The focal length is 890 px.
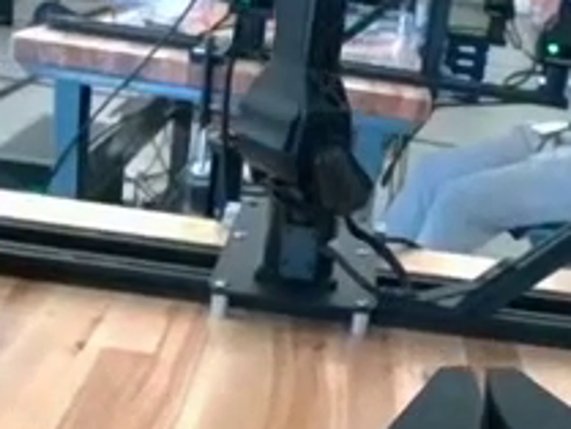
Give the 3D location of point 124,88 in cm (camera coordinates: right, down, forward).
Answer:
(-29.5, -23.5, 174.4)

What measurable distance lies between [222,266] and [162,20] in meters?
1.311

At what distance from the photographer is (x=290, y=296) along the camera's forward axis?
0.680m

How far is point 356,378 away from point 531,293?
207 millimetres

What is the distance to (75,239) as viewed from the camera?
0.751 meters

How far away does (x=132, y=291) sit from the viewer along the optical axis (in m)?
0.705

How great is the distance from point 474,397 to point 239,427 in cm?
46.3

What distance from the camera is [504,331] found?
683mm

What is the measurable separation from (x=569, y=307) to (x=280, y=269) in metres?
0.245

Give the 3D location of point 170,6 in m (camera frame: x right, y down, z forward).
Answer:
(-0.243, -0.454, 2.027)

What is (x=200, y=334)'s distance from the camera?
0.652m

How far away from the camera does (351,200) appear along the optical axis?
679 millimetres

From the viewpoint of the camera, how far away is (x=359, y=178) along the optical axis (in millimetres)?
683

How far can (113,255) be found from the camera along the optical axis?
74.2 centimetres

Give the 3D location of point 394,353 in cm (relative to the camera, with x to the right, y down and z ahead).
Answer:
(8.3, 10.4, 65.2)

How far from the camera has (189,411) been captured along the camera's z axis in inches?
21.68
